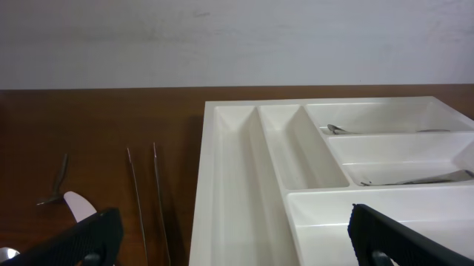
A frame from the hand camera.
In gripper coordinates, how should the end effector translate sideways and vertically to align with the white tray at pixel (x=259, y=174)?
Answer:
right 1.2 inches, then down 5.2 inches
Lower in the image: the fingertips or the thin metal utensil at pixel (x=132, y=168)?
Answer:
the fingertips
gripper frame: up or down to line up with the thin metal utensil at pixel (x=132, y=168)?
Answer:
down
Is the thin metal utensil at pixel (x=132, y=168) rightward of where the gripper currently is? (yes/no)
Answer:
no
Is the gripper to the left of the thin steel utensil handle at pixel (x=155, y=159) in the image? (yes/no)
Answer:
no
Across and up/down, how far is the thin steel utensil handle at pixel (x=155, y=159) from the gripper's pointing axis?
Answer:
left 5.0 inches, then down 5.1 inches
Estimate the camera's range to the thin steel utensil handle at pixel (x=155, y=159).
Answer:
14.8 inches
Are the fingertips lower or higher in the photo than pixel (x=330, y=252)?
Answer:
higher
